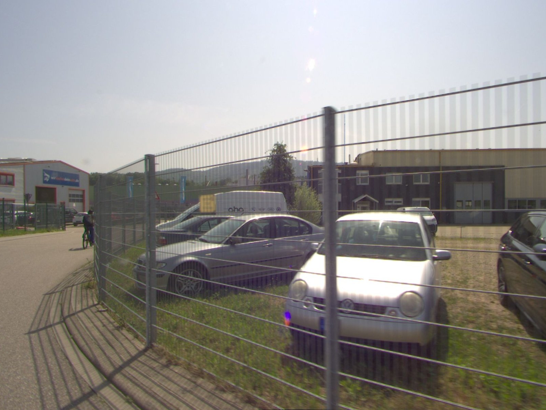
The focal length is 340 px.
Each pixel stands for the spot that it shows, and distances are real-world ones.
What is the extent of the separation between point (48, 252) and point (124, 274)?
681 centimetres

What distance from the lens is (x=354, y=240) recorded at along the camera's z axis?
199 cm

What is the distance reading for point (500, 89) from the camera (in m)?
1.60

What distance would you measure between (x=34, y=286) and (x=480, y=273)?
10079mm

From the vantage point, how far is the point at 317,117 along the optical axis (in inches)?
85.4

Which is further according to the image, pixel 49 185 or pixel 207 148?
pixel 49 185

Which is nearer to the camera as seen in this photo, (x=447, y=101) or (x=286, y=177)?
(x=447, y=101)

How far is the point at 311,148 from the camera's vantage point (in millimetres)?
2231

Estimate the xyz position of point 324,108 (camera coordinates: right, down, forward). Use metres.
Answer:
(0.31, -0.56, 2.02)

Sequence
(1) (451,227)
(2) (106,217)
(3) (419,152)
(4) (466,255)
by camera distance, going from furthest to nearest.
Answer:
(3) (419,152) → (1) (451,227) → (4) (466,255) → (2) (106,217)

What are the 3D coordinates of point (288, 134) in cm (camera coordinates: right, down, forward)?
(11, -48, 237)

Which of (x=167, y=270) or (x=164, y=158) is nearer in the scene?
(x=164, y=158)

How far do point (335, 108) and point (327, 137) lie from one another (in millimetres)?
176

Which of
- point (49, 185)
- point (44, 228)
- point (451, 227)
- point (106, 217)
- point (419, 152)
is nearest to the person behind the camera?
point (106, 217)

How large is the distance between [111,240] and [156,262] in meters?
1.84

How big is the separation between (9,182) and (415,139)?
187ft

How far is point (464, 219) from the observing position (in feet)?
123

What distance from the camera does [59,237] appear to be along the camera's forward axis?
775 inches

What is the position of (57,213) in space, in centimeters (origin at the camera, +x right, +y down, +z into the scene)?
(-1617, 64, 2629)

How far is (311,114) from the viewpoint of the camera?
2166mm

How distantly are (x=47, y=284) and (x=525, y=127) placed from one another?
873cm

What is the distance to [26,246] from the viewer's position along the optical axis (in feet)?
48.2

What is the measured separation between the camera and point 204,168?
307 centimetres
